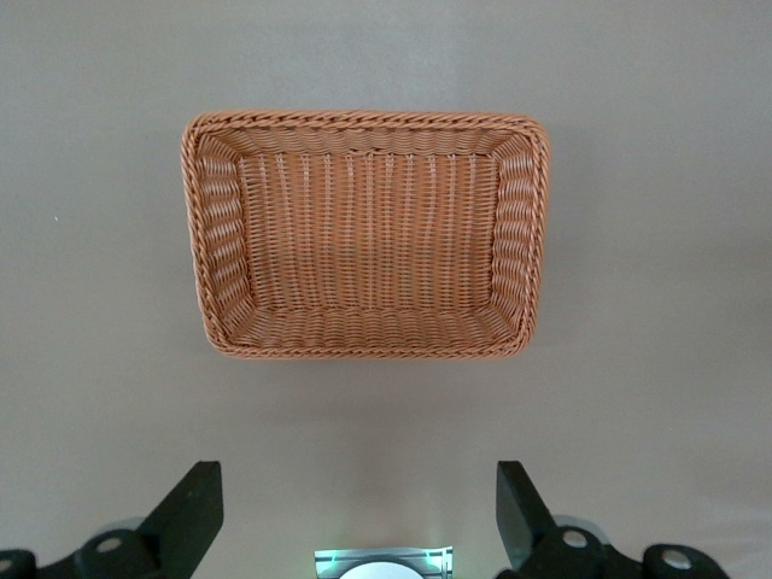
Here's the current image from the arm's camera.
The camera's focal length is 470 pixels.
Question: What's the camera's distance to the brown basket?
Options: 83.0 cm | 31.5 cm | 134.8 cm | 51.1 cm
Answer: 51.1 cm

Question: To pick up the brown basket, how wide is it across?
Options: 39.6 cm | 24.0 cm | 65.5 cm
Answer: 24.0 cm

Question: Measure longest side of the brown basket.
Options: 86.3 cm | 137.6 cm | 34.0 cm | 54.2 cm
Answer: 34.0 cm

